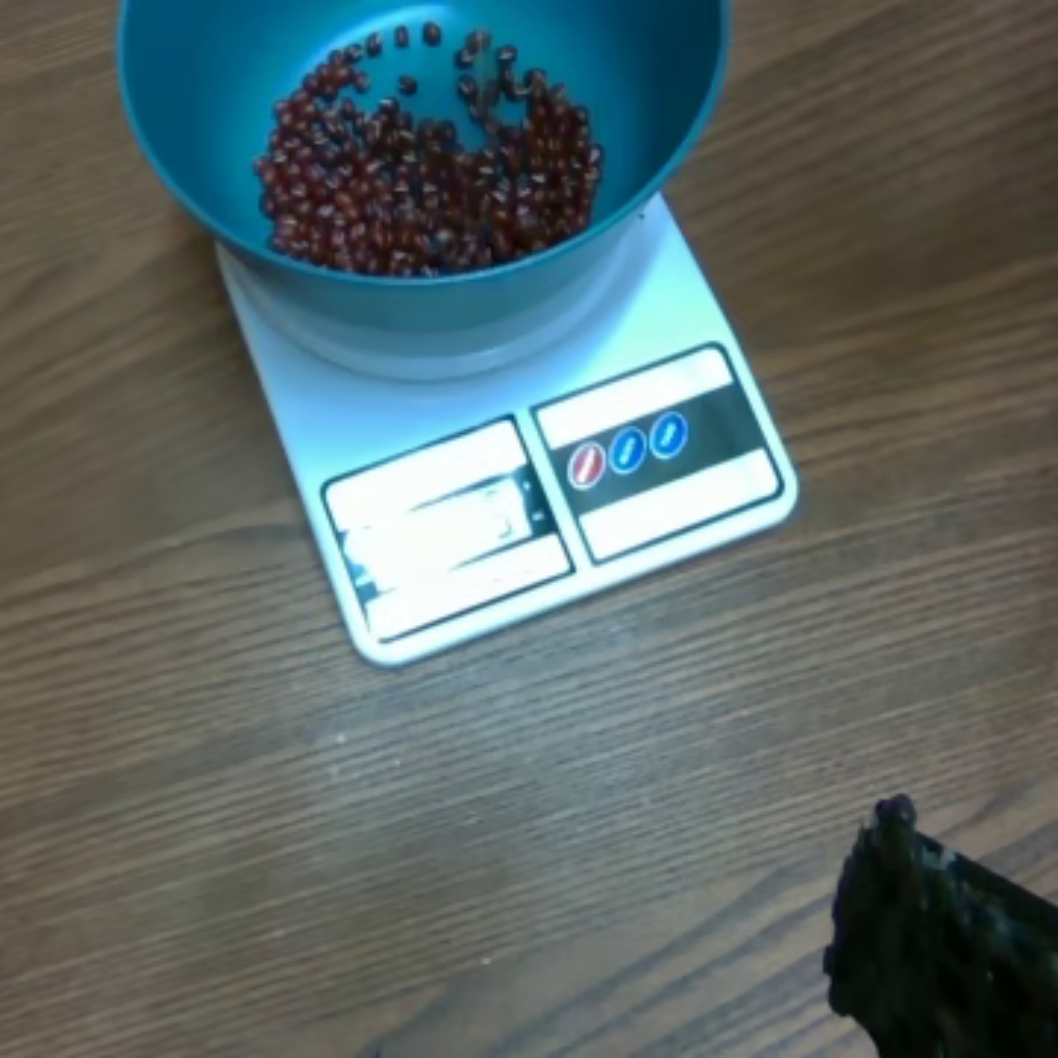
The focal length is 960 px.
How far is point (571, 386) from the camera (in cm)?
31.2
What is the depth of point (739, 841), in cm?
29.1
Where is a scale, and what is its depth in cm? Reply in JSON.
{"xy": [527, 465], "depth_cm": 30.7}
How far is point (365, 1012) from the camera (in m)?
0.284
